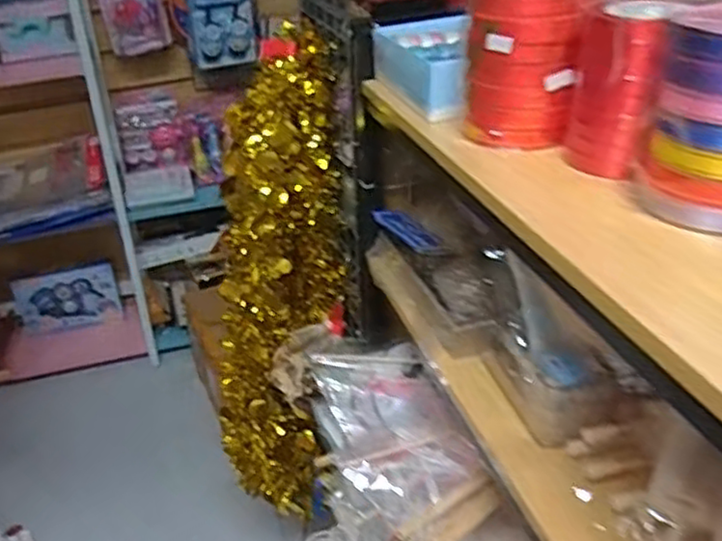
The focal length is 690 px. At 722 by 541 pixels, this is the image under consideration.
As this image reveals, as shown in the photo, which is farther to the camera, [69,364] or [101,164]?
[69,364]

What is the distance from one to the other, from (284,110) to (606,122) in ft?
1.76

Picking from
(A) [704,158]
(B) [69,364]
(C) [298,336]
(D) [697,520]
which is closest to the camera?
(A) [704,158]

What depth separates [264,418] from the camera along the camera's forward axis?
50.27 inches

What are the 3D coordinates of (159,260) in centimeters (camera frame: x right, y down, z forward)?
(-71.9, -3.4, 241.3)

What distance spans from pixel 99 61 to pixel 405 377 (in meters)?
1.66

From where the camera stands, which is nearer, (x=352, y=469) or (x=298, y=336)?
(x=352, y=469)

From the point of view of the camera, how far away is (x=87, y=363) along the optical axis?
2497 millimetres

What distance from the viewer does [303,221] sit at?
110.7 cm

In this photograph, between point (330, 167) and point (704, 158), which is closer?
point (704, 158)

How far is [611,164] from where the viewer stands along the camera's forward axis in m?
0.60

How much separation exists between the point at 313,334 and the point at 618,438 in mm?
624

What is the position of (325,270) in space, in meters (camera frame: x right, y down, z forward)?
(-0.061, 0.000, 1.176)

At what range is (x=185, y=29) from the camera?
7.163 feet

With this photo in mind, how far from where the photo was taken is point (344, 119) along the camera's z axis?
3.393ft

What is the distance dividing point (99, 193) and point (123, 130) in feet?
1.16

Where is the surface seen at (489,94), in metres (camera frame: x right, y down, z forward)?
(0.113, -0.157, 0.639)

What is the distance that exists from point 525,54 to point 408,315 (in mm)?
359

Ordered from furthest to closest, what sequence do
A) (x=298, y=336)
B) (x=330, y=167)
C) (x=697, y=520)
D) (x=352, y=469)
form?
(x=298, y=336) > (x=330, y=167) > (x=352, y=469) > (x=697, y=520)

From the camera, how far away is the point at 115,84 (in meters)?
2.21

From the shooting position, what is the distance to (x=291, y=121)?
1.02 m

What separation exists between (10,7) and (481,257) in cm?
165.4

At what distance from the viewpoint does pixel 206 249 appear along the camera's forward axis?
2.38 m
